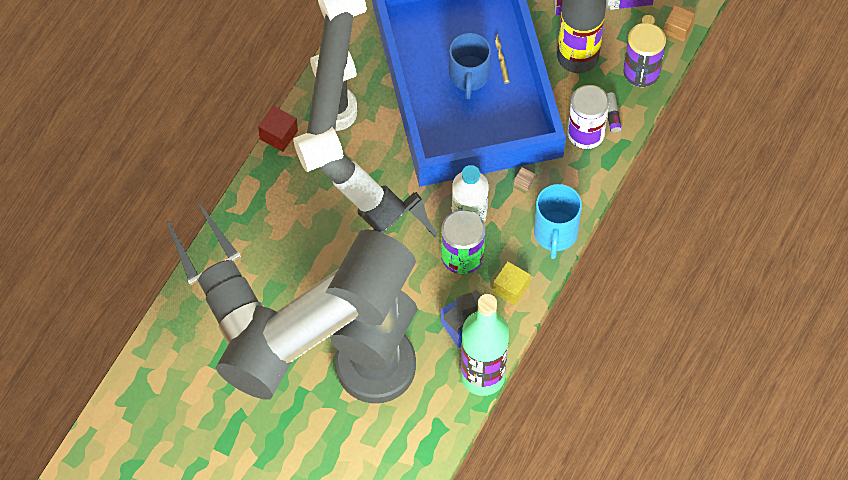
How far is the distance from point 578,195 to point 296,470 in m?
0.667

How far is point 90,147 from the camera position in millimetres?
5352

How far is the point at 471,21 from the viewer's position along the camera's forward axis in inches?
177.16

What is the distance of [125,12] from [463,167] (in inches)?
55.95

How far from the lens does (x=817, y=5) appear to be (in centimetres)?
550.7

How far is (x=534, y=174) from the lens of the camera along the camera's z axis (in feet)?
14.245

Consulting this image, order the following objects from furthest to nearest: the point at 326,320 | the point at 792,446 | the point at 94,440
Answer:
1. the point at 792,446
2. the point at 94,440
3. the point at 326,320

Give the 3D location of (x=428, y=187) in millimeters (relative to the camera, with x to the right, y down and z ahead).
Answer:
(8, -92, 4361)

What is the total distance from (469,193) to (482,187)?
0.082 ft

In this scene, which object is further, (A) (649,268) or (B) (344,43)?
(A) (649,268)

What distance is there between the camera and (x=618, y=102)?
4.433 metres

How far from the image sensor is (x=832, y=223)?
5279 mm

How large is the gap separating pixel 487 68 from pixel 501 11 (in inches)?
6.16

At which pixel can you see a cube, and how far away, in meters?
(511, 283), 4.232 meters

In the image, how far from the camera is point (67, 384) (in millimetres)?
5119

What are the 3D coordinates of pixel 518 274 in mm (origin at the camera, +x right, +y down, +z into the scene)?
(161, 59, 4239)

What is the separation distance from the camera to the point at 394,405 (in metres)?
4.186

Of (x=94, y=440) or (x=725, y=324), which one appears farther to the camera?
(x=725, y=324)
